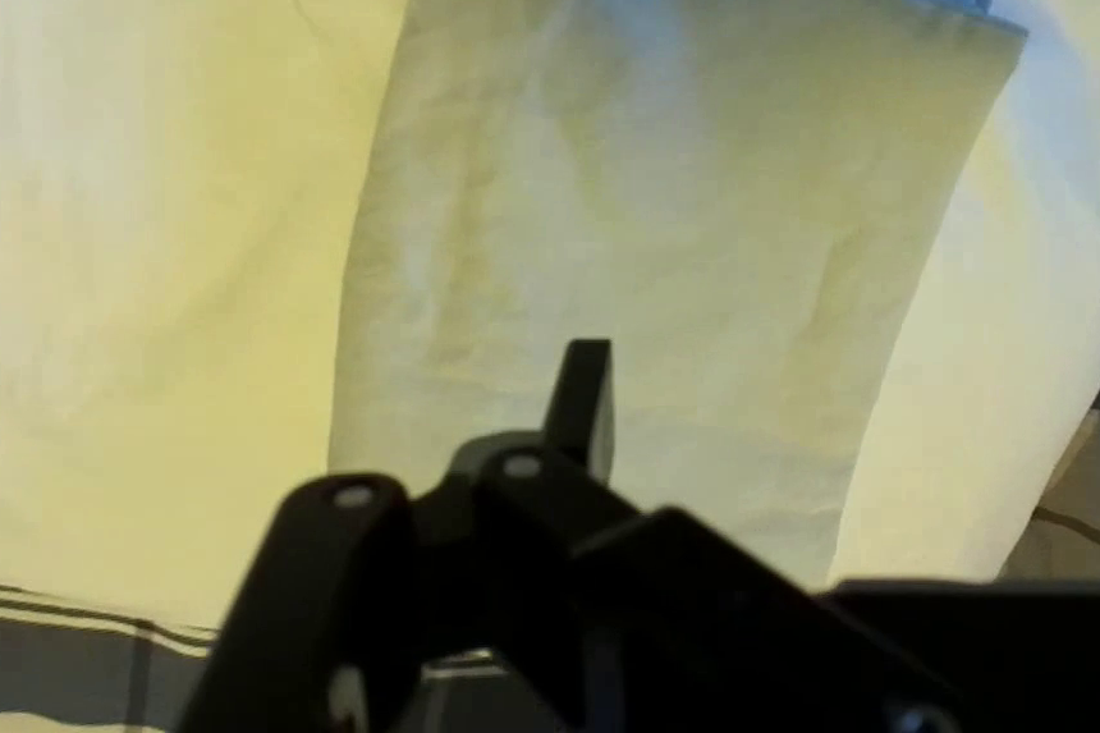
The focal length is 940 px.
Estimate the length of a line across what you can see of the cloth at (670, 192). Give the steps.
Physical size: about 20.2 cm
Endpoints: (382, 117), (922, 259)
Apparent size = sqrt((922 - 382)^2 + (259 - 117)^2) = 558 px
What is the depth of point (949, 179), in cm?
35.2
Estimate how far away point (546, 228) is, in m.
0.327
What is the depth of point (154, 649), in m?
0.409
